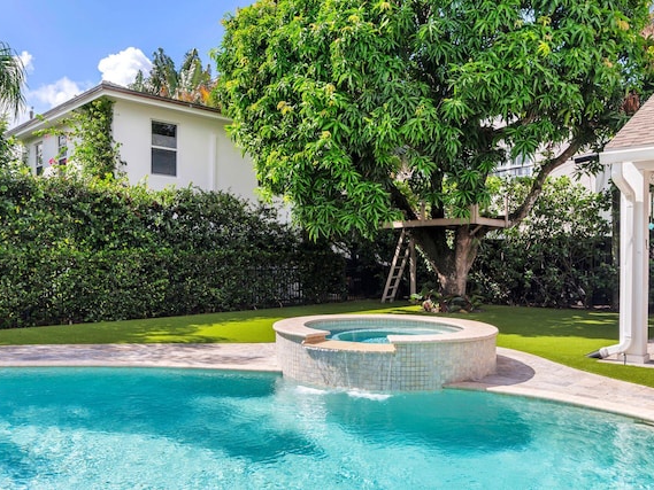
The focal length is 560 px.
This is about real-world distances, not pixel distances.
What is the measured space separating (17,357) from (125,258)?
495cm

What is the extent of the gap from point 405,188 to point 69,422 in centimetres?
1135

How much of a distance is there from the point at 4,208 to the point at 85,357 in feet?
17.3

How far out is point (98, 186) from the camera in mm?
13340

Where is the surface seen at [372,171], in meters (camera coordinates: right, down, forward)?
(0.99, -1.60, 12.11)

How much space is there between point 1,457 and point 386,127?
326 inches

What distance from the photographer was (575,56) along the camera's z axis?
10599 mm

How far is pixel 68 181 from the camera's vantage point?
1287 cm

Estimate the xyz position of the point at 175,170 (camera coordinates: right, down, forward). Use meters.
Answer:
(-5.09, -2.51, 18.57)

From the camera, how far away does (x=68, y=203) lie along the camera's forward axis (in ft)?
42.0

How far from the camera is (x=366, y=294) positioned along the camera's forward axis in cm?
1954

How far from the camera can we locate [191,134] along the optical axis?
18879 mm

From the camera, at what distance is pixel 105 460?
4.92 m

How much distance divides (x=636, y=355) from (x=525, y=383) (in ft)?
6.97

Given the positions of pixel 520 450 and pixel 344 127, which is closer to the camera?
pixel 520 450

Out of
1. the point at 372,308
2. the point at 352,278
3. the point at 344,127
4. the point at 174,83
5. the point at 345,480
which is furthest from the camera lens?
the point at 174,83

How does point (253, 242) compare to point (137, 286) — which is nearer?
point (137, 286)

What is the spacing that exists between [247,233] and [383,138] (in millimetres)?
6518

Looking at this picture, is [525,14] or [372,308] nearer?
[525,14]

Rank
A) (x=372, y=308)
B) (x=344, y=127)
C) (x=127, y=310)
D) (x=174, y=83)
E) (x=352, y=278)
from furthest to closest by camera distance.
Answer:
1. (x=174, y=83)
2. (x=352, y=278)
3. (x=372, y=308)
4. (x=127, y=310)
5. (x=344, y=127)

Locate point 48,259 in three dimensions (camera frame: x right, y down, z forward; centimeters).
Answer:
(-606, 33, 1200)

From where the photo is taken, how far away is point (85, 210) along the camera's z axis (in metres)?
12.9

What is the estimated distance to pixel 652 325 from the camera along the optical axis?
40.0 feet
